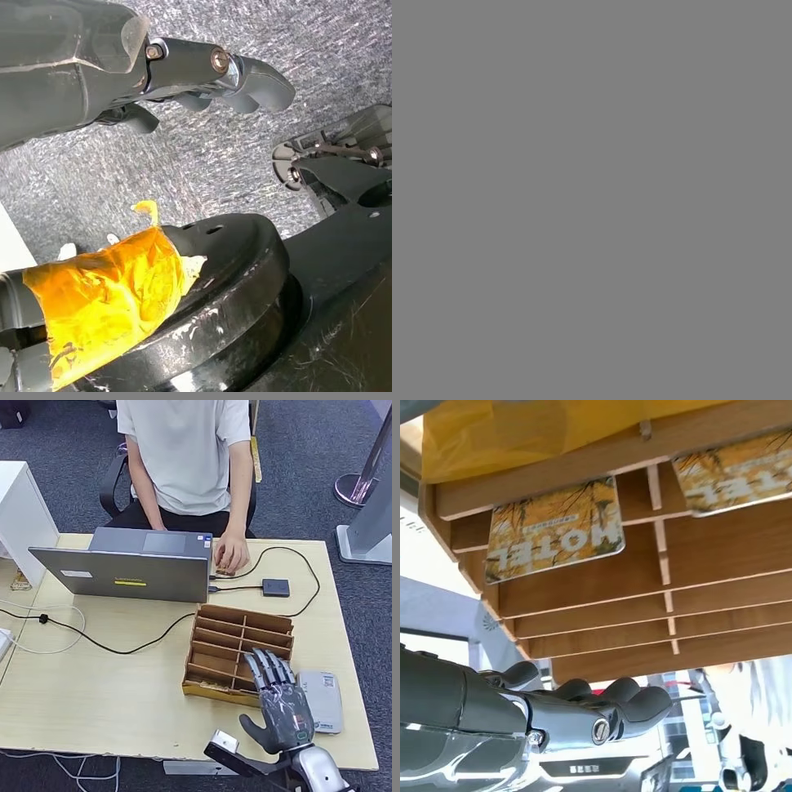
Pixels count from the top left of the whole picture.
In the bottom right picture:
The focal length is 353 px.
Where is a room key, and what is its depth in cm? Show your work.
Position in the image: (554, 531)
Endpoints: (488, 545), (620, 513)
Apparent span = √((620 − 488)² + (545 − 513)²) = 136 px
Real span ≈ 5.5 cm
Distance = focal length × real span / apparent span = 353 × 5.5 / 136 = 14.3 cm
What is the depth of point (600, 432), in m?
0.146
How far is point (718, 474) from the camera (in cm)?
12.3
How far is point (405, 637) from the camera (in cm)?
346.2
